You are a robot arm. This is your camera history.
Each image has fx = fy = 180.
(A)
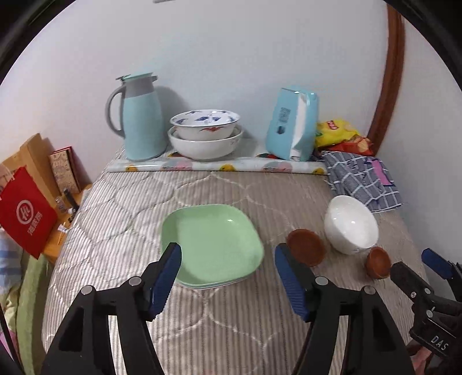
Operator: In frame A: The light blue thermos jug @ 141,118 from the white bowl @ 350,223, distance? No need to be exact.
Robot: 55 centimetres
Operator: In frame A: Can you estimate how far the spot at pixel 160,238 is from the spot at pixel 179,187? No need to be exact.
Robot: 18 centimetres
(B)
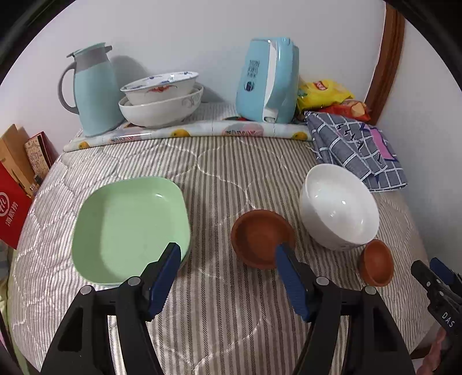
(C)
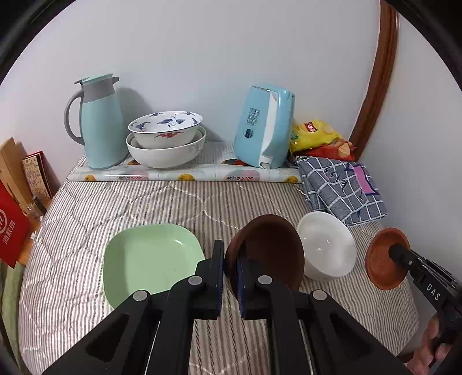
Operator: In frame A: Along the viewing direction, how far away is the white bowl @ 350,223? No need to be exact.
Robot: 31 centimetres
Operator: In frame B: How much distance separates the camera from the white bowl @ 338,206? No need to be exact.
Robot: 23 centimetres
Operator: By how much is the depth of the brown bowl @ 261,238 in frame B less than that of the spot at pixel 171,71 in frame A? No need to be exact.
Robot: 20 centimetres
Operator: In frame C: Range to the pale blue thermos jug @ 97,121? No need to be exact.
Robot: 30 centimetres
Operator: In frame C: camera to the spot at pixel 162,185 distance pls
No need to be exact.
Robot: 37 centimetres
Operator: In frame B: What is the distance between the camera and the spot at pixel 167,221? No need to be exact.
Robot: 21 centimetres
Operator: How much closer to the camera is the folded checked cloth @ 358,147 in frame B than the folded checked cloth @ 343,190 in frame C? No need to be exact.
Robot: 8 centimetres
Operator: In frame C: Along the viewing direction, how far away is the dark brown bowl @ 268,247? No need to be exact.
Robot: 13 centimetres
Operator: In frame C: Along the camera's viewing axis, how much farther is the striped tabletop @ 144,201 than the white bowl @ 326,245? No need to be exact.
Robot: 5 centimetres
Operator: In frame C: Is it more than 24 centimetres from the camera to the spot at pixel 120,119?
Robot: Yes
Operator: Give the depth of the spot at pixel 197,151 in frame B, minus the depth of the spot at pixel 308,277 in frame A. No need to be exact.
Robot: 24 centimetres
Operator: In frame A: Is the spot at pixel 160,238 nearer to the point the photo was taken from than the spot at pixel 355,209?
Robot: Yes
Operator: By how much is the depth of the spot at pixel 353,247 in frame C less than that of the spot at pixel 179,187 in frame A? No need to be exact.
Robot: 15 centimetres
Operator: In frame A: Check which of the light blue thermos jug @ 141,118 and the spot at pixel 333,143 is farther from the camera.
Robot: The spot at pixel 333,143
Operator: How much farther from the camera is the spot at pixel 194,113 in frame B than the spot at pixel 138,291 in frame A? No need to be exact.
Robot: 34 centimetres
